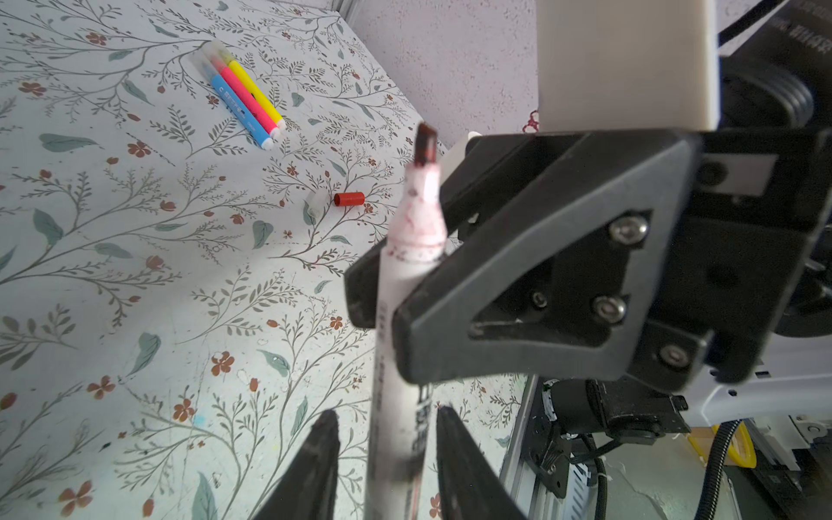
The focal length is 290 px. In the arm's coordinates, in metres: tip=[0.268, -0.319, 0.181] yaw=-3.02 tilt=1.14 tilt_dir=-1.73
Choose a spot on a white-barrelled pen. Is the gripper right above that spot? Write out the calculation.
White-barrelled pen: pixel (417, 233)
Spot straight below the gripper: (265, 452)
Gap right in the picture ~ -0.025 m, after correcting for the viewing angle (in raw pixels, the point is right of the landing spot)
Gap up in the picture ~ 0.027 m
Picture right, in the arm's axes = (cos(yaw), sin(yaw)) = (cos(-3.02), sin(-3.02)) = (-0.993, -0.121)
Picture up, in the arm's axes = (-sin(yaw), cos(yaw)) = (0.121, -0.993)
Move = gap right * picture right + gap up * picture up = -0.025 * (-0.993, -0.121) + 0.027 * (0.121, -0.993) = (0.028, -0.024) m
Goal = tip + move = (0.268, -0.319) + (0.028, -0.024) = (0.296, -0.343) m
Length of the move = sqrt(0.028**2 + (-0.024)**2) = 0.037 m
Lined up (within 0.02 m)? 0.037 >= 0.02, so no
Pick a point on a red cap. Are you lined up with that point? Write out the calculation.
Red cap: pixel (345, 199)
Spot straight below the gripper: (265, 452)
Gap right in the picture ~ 0.037 m
Gap up in the picture ~ 0.252 m
Picture right, in the arm's axes = (cos(yaw), sin(yaw)) = (cos(-3.02), sin(-3.02)) = (-0.993, -0.121)
Picture up, in the arm's axes = (-sin(yaw), cos(yaw)) = (0.121, -0.993)
Move = gap right * picture right + gap up * picture up = 0.037 * (-0.993, -0.121) + 0.252 * (0.121, -0.993) = (-0.006, -0.255) m
Goal = tip + move = (0.268, -0.319) + (-0.006, -0.255) = (0.262, -0.574) m
Length of the move = sqrt((-0.006)**2 + (-0.255)**2) = 0.255 m
Lined up (within 0.02 m)? 0.255 >= 0.02, so no
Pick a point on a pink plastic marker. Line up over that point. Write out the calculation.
Pink plastic marker: pixel (226, 73)
Spot straight below the gripper: (265, 452)
Gap right in the picture ~ -0.129 m
Gap up in the picture ~ 0.361 m
Picture right, in the arm's axes = (cos(yaw), sin(yaw)) = (cos(-3.02), sin(-3.02)) = (-0.993, -0.121)
Picture up, in the arm's axes = (-sin(yaw), cos(yaw)) = (0.121, -0.993)
Move = gap right * picture right + gap up * picture up = -0.129 * (-0.993, -0.121) + 0.361 * (0.121, -0.993) = (0.172, -0.343) m
Goal = tip + move = (0.268, -0.319) + (0.172, -0.343) = (0.440, -0.662) m
Length of the move = sqrt(0.172**2 + (-0.343)**2) = 0.384 m
Lined up before the move (within 0.02 m)? 0.384 >= 0.02, so no
